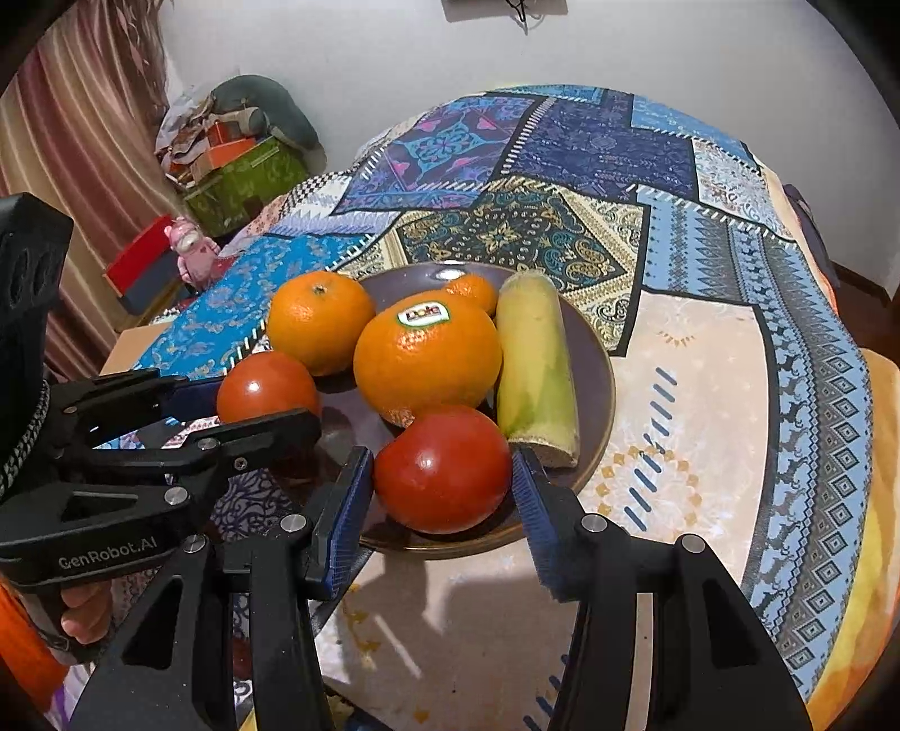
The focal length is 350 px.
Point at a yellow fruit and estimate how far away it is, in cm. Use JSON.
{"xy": [429, 351], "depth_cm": 13.4}
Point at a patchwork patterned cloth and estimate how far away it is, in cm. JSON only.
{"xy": [654, 221], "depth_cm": 24.0}
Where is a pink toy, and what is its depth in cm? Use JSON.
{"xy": [195, 249], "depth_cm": 73.0}
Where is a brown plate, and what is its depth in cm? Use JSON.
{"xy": [348, 420], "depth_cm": 18.1}
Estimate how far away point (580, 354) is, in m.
0.176
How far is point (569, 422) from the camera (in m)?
0.129
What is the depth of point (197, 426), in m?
0.202
